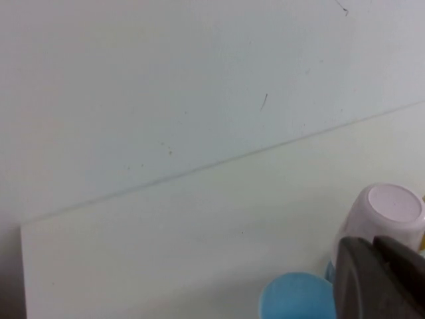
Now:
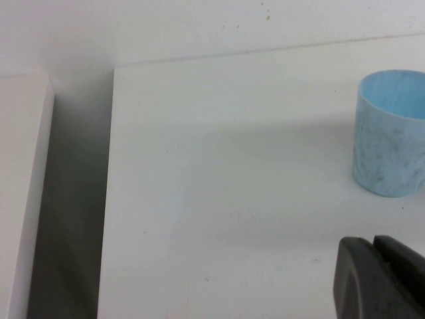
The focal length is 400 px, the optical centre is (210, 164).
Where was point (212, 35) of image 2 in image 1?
[119, 177]
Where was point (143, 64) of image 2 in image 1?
[50, 216]
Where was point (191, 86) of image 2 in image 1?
[104, 243]
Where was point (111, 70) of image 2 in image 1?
[17, 227]
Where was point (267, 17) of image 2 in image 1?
[170, 152]
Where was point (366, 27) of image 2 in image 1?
[263, 141]
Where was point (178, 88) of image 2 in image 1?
[91, 249]
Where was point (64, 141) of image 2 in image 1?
out of view
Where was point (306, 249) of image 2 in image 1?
out of view
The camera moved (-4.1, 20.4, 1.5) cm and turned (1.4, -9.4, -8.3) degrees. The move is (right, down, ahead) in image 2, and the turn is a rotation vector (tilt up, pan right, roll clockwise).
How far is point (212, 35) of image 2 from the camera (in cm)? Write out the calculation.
Same point in image 1: (119, 177)
Lens distortion: small
Corrected for the turn = (119, 177) rotated by (-1.4, 9.4, 8.3) degrees = (184, 178)
Parallax in y = 178 - 35 = 143 px
Pixels from centre = 178 - 164 = 14 px
Depth = (focal length × move down - pixels from centre × move ahead) / parallax = (400 × 20.4 - 14 × 1.5) / 143 = (8160 - 21) / 143 = 8139 / 143 = 56.9 cm
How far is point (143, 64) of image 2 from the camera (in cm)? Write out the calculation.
Same point in image 1: (50, 216)
Lens distortion: small
Corrected for the turn = (50, 216) rotated by (-1.4, 9.4, 8.3) degrees = (115, 205)
Parallax in y = 205 - 64 = 141 px
Pixels from centre = 205 - 164 = 41 px
Depth = (focal length × move down - pixels from centre × move ahead) / parallax = (400 × 20.4 - 41 × 1.5) / 141 = (8160 - 61.5) / 141 = 8098.5 / 141 = 57.4 cm
